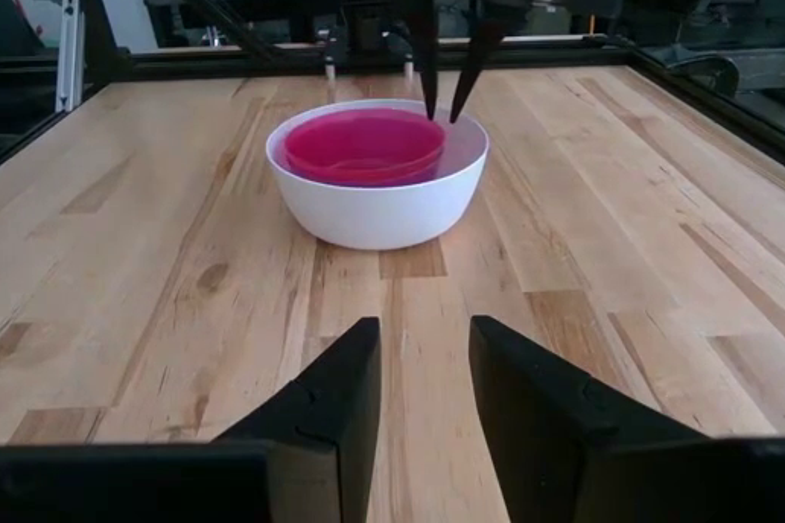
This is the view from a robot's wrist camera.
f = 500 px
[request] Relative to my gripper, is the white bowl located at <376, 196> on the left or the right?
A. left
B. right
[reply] A. left
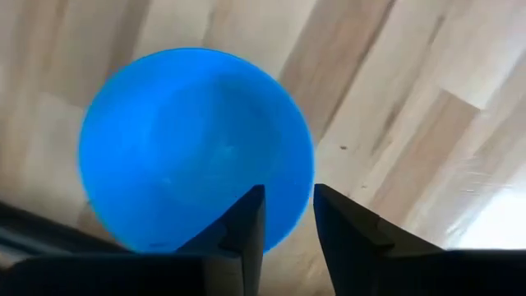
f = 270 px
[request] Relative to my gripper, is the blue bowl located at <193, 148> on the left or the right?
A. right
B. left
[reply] B. left
